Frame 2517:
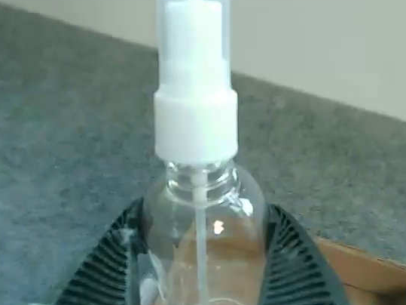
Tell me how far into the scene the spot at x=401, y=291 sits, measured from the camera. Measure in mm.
216 mm
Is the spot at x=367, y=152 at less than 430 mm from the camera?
yes
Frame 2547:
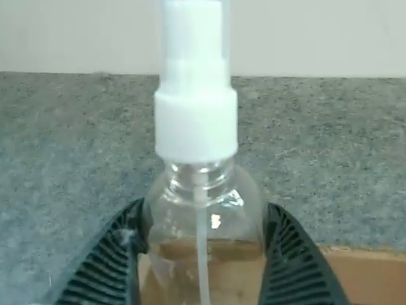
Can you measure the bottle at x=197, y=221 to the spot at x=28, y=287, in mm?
148 mm
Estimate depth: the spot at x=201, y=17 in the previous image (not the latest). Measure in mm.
86 mm
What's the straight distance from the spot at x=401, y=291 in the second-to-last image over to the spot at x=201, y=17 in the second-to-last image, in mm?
221 mm
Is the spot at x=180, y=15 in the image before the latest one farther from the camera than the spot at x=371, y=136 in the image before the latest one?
no
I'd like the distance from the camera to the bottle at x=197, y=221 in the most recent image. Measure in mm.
101 mm
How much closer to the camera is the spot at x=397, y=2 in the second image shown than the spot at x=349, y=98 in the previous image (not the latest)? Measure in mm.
113 mm
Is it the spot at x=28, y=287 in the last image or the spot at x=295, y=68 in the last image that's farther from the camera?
the spot at x=295, y=68 in the last image
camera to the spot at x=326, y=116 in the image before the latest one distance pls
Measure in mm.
346 mm
